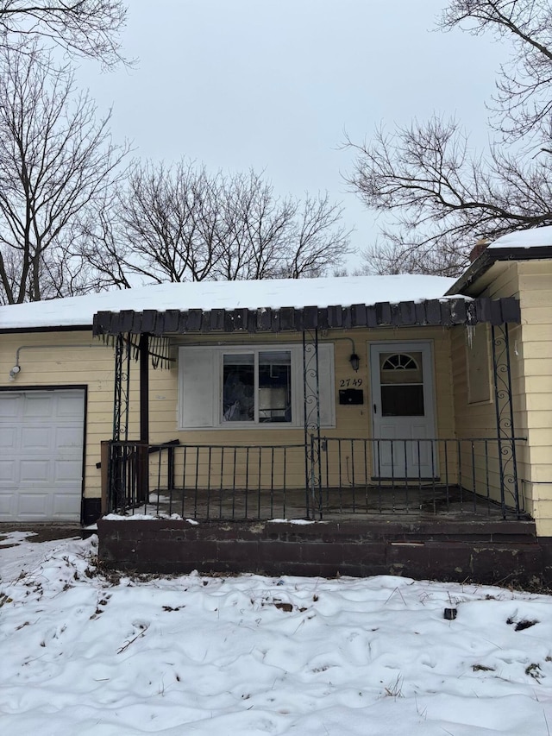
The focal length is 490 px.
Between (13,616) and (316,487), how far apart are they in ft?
13.2

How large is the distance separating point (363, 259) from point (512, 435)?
18860 millimetres

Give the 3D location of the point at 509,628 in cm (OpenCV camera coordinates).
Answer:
(168, 188, 352)

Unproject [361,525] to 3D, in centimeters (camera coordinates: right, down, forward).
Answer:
(81, 147, 458)

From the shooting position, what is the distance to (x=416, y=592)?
4168mm

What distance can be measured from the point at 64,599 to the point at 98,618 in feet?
1.63

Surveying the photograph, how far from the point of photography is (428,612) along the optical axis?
376 cm

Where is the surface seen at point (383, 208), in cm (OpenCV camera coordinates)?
(357, -531, 1625)

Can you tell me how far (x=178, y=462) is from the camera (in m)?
7.27

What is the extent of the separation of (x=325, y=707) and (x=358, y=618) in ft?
3.44

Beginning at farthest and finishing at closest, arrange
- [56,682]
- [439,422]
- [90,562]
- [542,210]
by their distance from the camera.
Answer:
[542,210], [439,422], [90,562], [56,682]

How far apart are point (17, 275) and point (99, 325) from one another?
18.4 meters

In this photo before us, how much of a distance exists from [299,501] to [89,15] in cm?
779

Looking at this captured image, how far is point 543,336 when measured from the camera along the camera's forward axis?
452 centimetres

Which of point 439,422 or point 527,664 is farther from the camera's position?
point 439,422

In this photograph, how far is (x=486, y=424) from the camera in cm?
554

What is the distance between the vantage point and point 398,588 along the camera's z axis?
13.9 feet

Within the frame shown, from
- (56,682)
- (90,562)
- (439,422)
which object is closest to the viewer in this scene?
(56,682)

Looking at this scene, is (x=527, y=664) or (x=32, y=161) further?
(x=32, y=161)

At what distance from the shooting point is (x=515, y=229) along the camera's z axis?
1379cm

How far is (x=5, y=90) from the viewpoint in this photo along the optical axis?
13.8 meters

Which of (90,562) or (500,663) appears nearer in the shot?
(500,663)

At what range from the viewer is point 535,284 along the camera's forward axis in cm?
456
